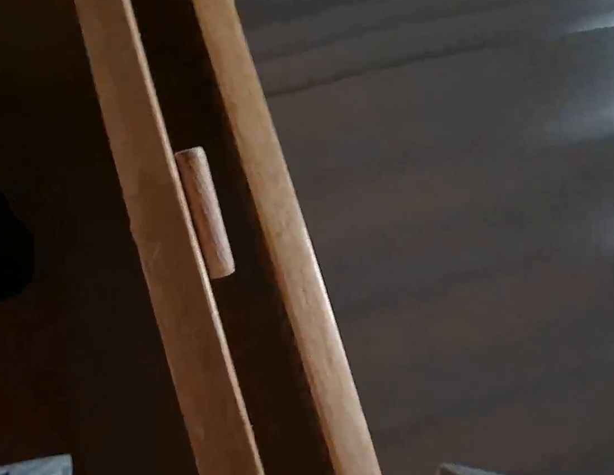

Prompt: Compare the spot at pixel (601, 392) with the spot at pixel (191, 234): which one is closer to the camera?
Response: spot at pixel (191, 234)

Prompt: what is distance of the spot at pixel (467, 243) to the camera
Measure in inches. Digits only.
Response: 43.4

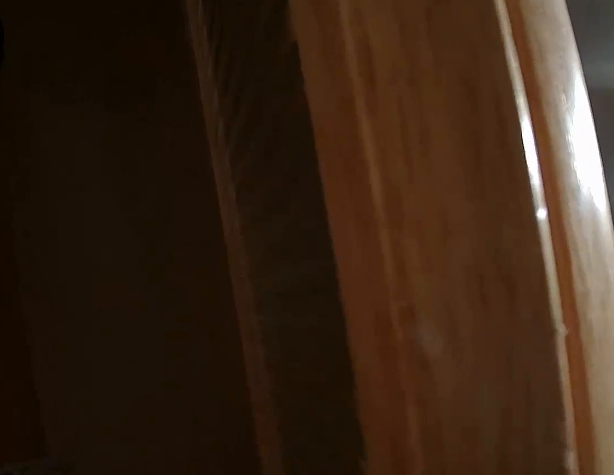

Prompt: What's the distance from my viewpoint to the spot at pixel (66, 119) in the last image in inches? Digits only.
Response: 13.8

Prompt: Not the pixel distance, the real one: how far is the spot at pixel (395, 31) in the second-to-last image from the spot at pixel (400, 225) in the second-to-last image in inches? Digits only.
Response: 16.4

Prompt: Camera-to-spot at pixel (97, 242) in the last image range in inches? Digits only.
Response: 13.7

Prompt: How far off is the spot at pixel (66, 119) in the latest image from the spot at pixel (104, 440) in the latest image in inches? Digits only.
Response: 8.5

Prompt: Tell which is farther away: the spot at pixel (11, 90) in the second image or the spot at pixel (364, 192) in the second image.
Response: spot at pixel (11, 90) in the second image

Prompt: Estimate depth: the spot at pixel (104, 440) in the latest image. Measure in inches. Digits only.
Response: 13.2

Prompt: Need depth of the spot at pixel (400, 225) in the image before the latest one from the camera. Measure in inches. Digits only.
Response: 43.0

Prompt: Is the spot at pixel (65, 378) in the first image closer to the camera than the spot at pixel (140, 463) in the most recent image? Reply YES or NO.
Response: NO

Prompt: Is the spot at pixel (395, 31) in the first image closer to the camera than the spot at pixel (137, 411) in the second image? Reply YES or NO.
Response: NO

